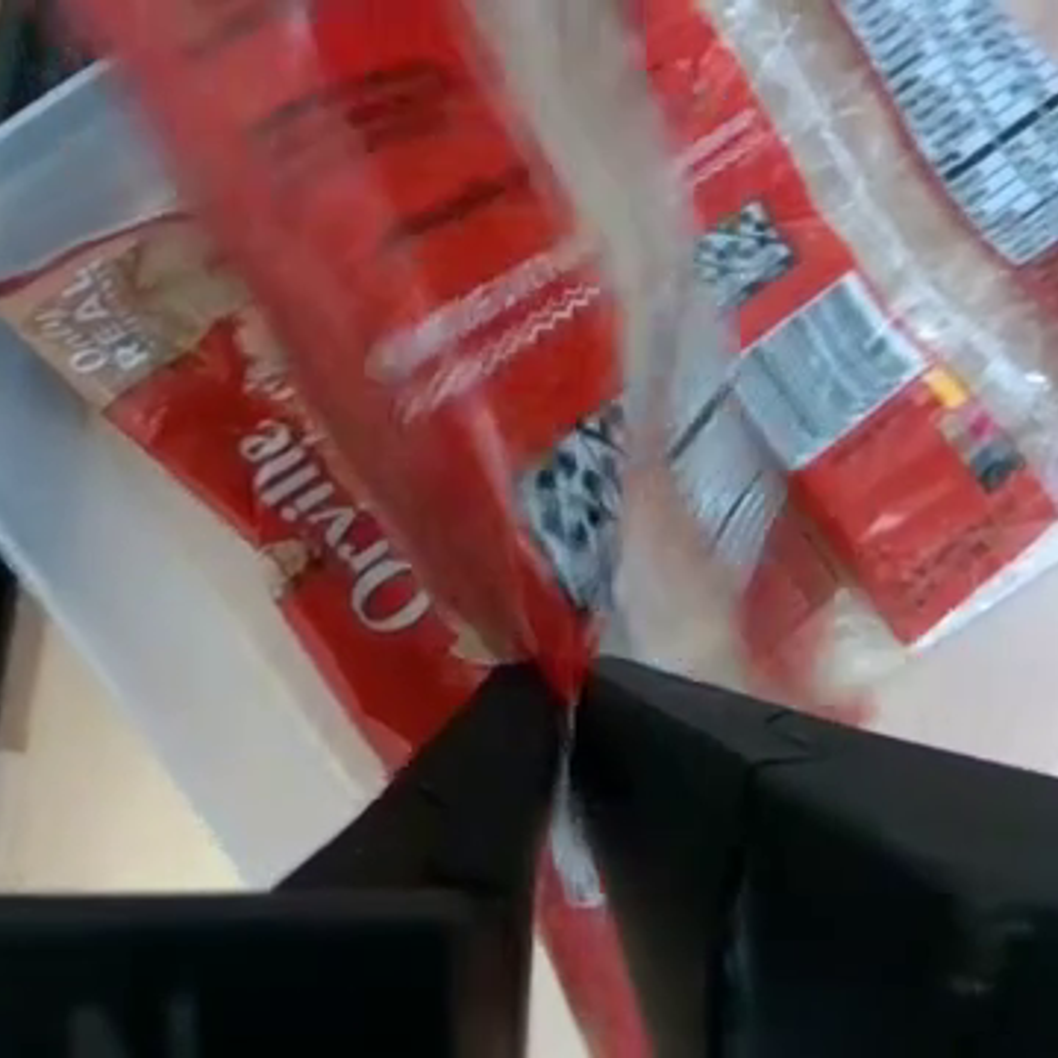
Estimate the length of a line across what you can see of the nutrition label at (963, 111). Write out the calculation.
True size ≈ 3.4 cm
Opposite edges: (918, 143), (1046, 54)
Size in the image = √((1046 - 918)² + (143 - 54)²) = 156 px
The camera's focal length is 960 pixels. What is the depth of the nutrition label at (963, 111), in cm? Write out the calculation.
Depth = focal length · true size / size in the image = 960 · 3.4 / 156 = 20.9 cm
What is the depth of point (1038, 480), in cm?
19.6
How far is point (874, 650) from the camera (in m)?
0.20
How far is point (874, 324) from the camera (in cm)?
19.7
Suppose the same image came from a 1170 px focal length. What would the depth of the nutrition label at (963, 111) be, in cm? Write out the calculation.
Depth = focal length · true size / size in the image = 1170 · 3.4 / 156 = 25.5 cm
